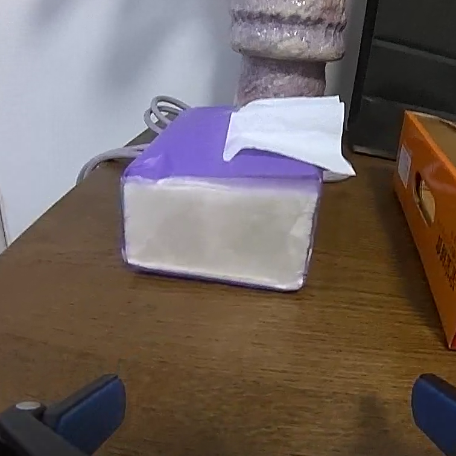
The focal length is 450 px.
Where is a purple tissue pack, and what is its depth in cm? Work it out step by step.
Pixel: (199, 214)
Edges: (122, 179), (317, 208)
Span in the image = √((317 - 122)² + (208 - 179)²) = 197 px
Real span ≈ 10.0 cm
Distance = focal length × real span / span in the image = 450 × 10.0 / 197 = 22.8 cm
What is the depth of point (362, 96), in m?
0.457
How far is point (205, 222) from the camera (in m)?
0.227
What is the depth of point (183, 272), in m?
0.246
